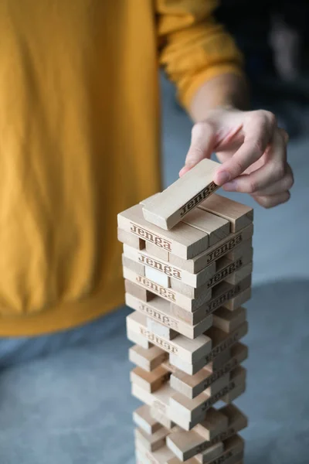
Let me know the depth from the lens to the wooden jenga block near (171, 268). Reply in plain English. I'd estimate 66.6 centimeters.
